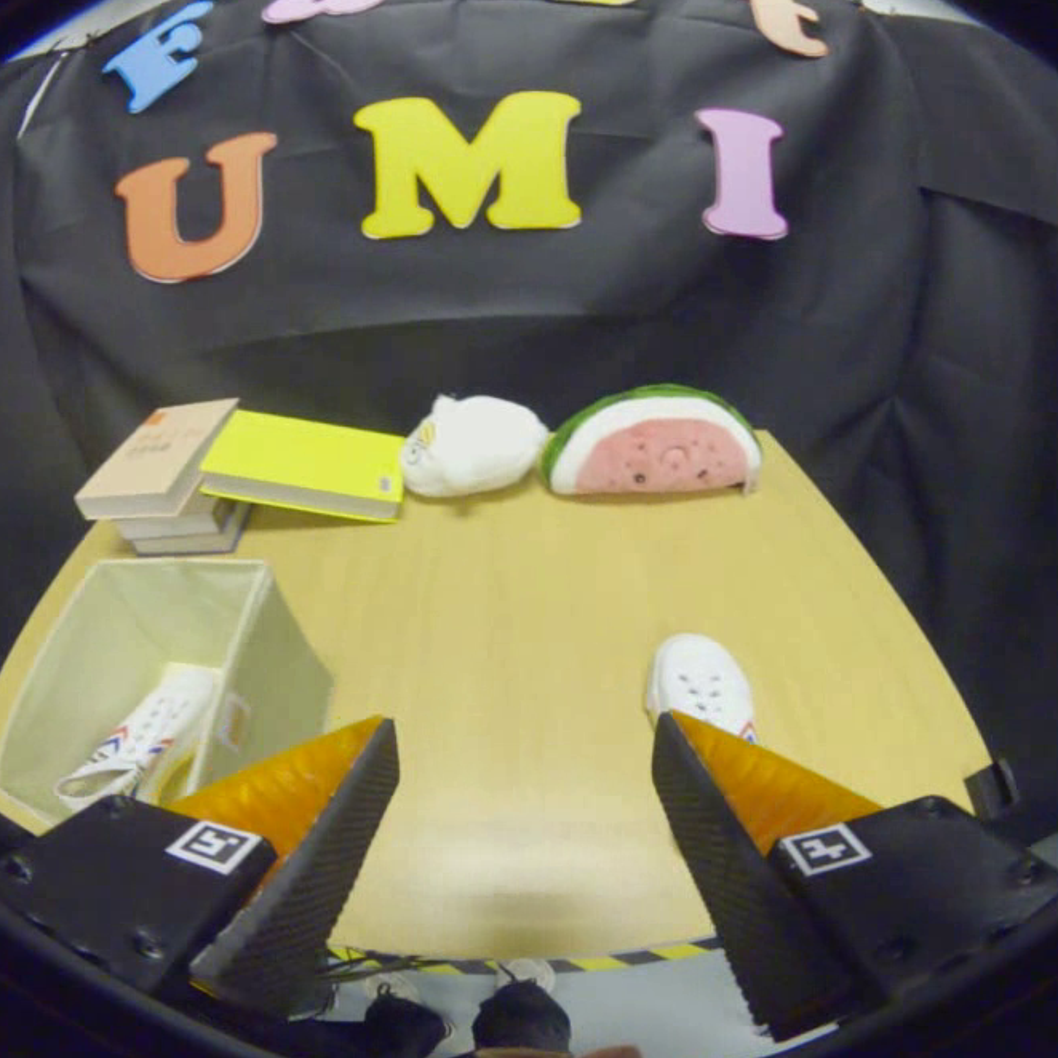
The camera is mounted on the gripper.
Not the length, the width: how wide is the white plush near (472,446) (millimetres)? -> I'd say 183 mm.
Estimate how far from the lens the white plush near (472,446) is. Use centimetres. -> About 63.1 cm.
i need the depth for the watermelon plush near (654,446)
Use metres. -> 0.628 m, roughly.
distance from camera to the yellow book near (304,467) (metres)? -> Around 0.603 m.
